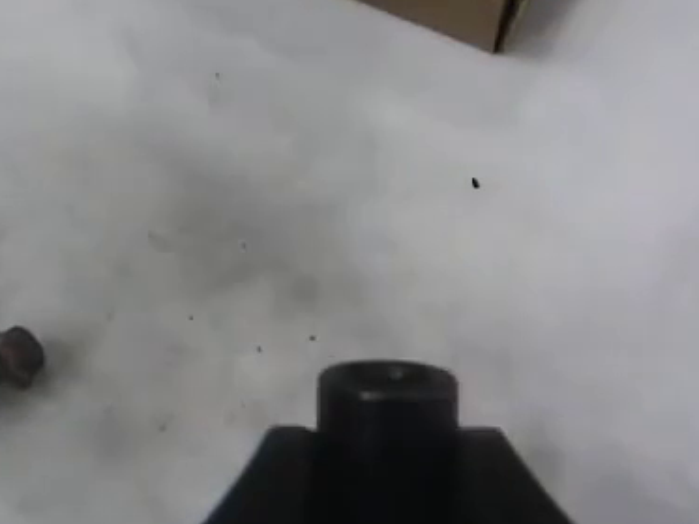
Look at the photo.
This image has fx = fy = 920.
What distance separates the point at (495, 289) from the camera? 28.7cm, roughly.
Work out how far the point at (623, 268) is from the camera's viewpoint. 28.7cm from the camera.
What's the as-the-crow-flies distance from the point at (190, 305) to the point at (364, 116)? About 8.5cm apart.
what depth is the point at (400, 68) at Maybe 31.2cm.
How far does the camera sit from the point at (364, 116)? It's about 30.7cm away.
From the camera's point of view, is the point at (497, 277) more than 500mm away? no
